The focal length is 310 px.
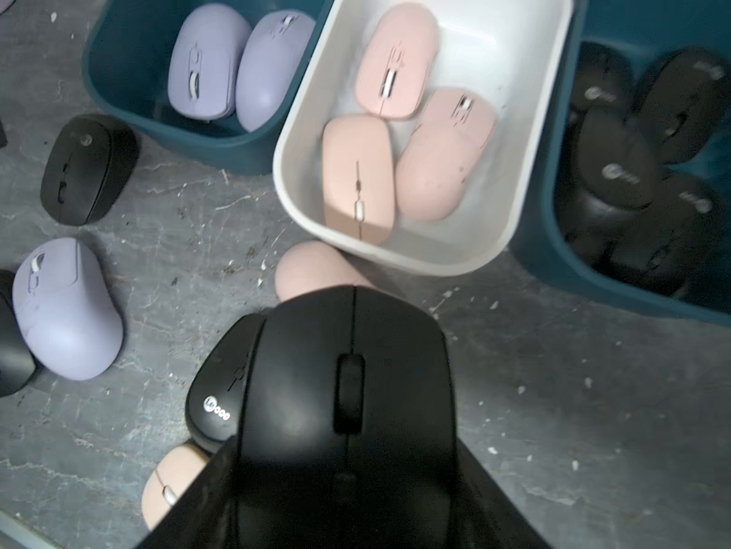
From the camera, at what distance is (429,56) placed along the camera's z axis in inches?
9.84

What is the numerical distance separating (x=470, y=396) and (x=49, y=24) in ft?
1.69

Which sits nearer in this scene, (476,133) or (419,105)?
(476,133)

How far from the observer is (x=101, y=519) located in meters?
0.22

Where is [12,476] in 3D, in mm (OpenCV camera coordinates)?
(-274, 146, 220)

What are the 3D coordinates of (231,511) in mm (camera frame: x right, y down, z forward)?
(-32, 53, 72)

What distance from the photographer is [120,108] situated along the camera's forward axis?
0.23 meters

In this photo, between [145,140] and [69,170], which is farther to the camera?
[145,140]

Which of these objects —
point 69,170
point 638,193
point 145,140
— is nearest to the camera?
point 638,193

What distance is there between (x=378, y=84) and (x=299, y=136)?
8.7 cm

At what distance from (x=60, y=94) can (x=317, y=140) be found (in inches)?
10.45

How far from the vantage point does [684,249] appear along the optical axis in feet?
0.77

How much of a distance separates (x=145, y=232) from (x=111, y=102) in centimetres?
9.4

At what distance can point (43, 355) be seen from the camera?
213mm

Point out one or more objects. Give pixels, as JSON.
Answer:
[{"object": "black mouse", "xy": [351, 380]}]

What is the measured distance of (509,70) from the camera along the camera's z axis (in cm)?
27.7

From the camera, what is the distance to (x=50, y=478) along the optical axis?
0.22 m

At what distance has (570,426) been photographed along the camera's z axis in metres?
0.24
